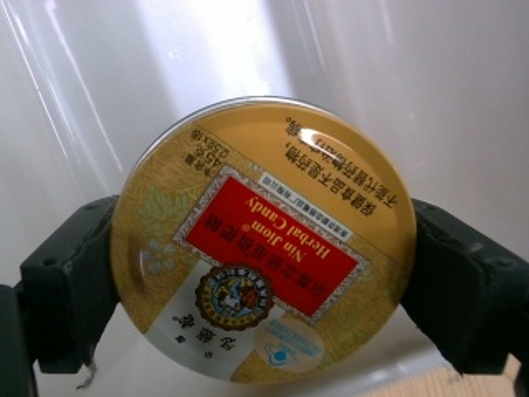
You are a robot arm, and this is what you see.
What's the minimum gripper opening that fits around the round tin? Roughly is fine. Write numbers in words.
sixty-four millimetres
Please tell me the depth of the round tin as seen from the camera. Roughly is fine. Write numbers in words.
seventy-five millimetres
